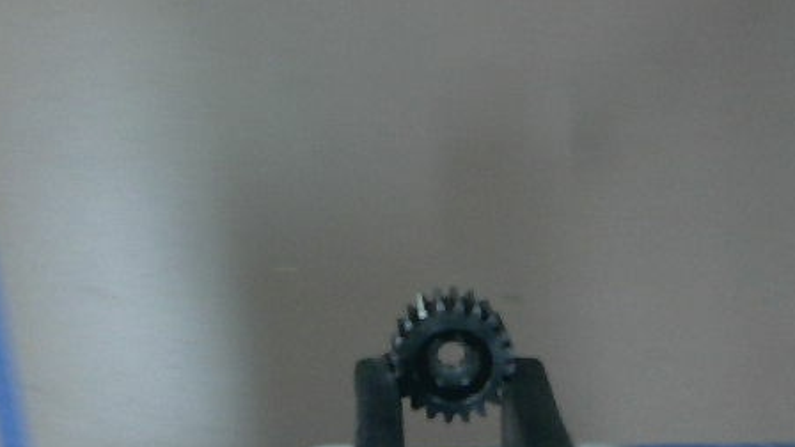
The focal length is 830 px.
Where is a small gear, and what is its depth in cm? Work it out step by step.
Position in the image: (449, 355)
Endpoints: (428, 297), (472, 409)
Size in the image = √((472 - 428)² + (409 - 297)²) = 120 px
True size ≈ 2.2 cm
Depth = focal length · true size / size in the image = 830 · 2.2 / 120 = 15.2 cm
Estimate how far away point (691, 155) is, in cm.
23.0
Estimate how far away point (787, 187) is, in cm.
23.0
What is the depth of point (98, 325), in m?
0.260
